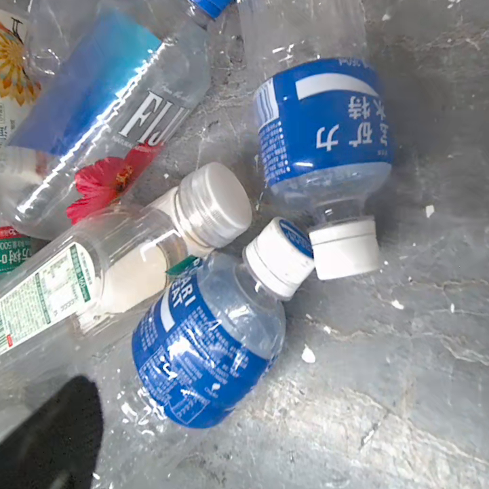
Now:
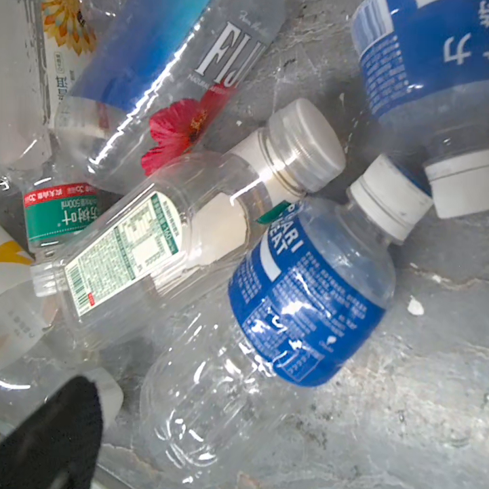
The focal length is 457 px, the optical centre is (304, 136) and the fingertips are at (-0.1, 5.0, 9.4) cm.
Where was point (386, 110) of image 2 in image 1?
[274, 183]
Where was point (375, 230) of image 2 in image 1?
[262, 288]
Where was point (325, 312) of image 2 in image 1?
[210, 361]
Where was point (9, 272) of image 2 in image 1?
out of view
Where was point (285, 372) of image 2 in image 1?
[174, 415]
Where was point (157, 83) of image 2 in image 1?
[82, 143]
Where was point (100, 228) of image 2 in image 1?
[25, 272]
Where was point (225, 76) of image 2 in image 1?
[149, 137]
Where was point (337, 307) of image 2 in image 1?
[221, 357]
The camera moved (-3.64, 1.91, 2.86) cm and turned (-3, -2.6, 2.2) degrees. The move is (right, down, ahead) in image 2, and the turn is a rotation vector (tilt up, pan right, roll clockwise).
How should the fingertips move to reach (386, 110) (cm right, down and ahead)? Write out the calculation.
Same point in image 1: (274, 183)
Lens distortion: small
Without the rotation = (274, 183) rotated by (3, 2.6, -2.2) degrees = (296, 160)
Disparity in x = 296 - 386 = -90 px
Pixels from centre = 296 - 304 = -8 px
Depth = (focal length × move right - pixels from centre × move ahead) / disparity = (457 × (-3.64) - (-8) × 2.86) / (-90) = (-1663.48 - (-22.88)) / (-90) = -1640.6 / (-90) = 18.2 cm
Right of the camera = (x - centre x) × depth / focal length = (386 - 304) × 18.2 / 457 = 3.3 cm
Down from the camera = (y - centre y) × depth / focal length = (110 - 136) × 18.2 / 457 = -1.0 cm
From the fingertips = (right, down, depth) - fingertips = (3.3, -1.0, 18.2) - (-0.1, 5.0, 9.4) = (3.4, -6.0, 8.8) cm
Between the fingers? no
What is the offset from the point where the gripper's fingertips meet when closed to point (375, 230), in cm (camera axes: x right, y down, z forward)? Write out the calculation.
Same point in image 1: (262, 288)
Lens distortion: small
Without the rotation = (262, 288) rotated by (3, 2.6, -2.2) degrees = (289, 263)
Disparity in x = 289 - 375 = -86 px
Pixels from centre = 289 - 304 = -15 px
Depth = (focal length × move right - pixels from centre × move ahead) / disparity = (457 × (-3.64) - (-15) × 2.86) / (-86) = (-1663.48 - (-42.9)) / (-86) = -1620.58 / (-86) = 18.8 cm
Right of the camera ≈ 2.9 cm
Down from the camera ≈ 3.6 cm
From the fingertips = (right, down, depth) - fingertips = (2.9, 3.6, 18.8) - (-0.1, 5.0, 9.4) = (3.0, -1.4, 9.4) cm
Between the fingers? no
